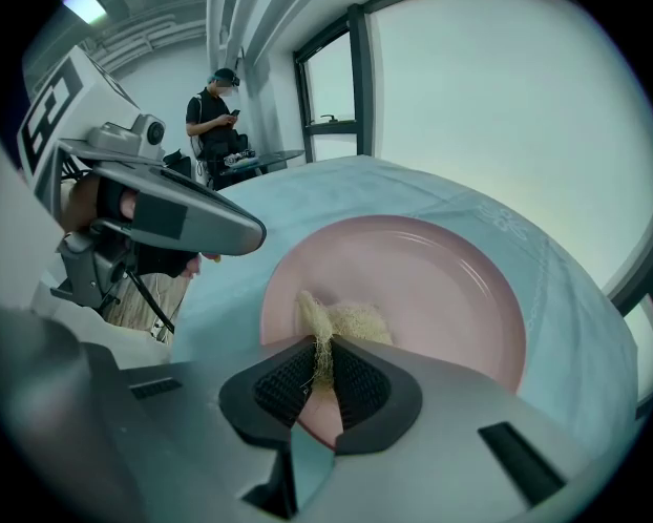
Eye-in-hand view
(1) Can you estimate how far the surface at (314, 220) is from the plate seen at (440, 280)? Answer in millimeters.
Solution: 216 millimeters
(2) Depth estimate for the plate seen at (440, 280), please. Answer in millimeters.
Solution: 164 millimeters
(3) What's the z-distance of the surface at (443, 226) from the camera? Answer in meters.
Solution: 0.244 meters
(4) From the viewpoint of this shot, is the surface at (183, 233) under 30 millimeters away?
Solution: no
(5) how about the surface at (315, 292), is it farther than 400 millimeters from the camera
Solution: no
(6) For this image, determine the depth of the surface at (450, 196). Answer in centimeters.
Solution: 33.4 centimeters
